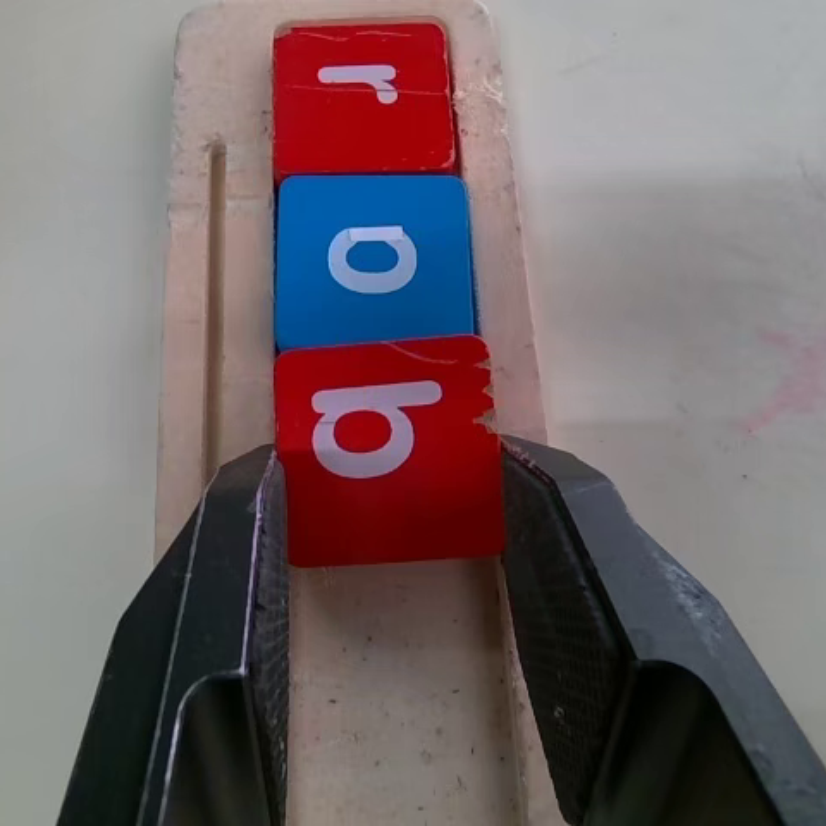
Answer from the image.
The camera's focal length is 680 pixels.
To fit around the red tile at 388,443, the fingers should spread 0.030 m.
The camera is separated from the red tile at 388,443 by 0.096 m.
